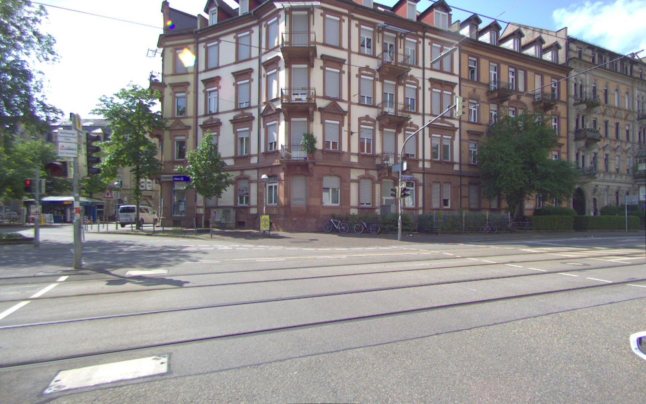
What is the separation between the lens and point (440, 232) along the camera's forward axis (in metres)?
21.6

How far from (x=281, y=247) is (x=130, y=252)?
520 cm

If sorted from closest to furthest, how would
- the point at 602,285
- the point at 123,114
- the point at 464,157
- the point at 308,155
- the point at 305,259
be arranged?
the point at 602,285
the point at 305,259
the point at 308,155
the point at 123,114
the point at 464,157

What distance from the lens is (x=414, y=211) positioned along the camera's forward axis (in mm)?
26530

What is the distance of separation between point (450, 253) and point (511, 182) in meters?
14.9

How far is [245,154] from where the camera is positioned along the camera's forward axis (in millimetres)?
25313

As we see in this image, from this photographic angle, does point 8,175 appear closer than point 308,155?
No

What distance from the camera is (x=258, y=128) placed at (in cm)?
2467

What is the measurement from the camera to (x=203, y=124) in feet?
89.9

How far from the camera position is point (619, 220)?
92.8 ft

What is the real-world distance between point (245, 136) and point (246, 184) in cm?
391

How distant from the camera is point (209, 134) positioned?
22112 mm

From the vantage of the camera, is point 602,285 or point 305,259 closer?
point 602,285

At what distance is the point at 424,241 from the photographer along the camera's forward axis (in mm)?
17377

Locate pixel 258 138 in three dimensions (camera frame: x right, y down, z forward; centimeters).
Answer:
(-500, -474, 2471)

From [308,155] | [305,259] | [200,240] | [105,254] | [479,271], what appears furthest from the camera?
[308,155]

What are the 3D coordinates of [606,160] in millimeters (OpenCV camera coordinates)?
(31874, -4845, 37610)

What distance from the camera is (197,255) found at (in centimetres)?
1061

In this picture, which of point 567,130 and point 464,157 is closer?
point 464,157

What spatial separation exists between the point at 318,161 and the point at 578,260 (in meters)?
16.0

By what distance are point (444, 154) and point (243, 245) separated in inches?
794

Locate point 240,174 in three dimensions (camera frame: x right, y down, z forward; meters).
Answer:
(-6.57, -2.21, 25.62)

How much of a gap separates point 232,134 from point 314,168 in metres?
7.82
